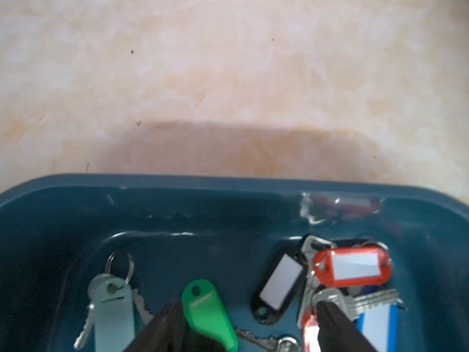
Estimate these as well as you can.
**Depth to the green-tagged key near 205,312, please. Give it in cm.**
approximately 13.9 centimetres

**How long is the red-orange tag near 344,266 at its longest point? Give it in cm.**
approximately 4.9 centimetres

